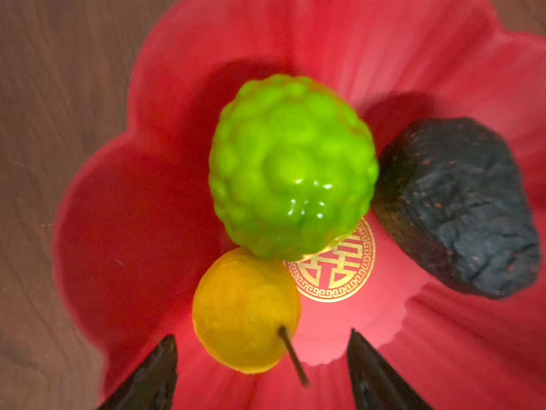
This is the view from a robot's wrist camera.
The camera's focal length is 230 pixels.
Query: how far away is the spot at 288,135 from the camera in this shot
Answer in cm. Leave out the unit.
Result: 7.6
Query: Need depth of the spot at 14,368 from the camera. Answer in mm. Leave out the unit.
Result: 133
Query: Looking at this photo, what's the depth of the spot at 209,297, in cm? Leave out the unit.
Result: 10.1
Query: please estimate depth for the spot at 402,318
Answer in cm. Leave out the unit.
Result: 15.0
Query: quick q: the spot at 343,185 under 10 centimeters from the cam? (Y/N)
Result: Y
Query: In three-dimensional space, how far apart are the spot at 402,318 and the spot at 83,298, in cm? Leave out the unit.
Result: 17.5
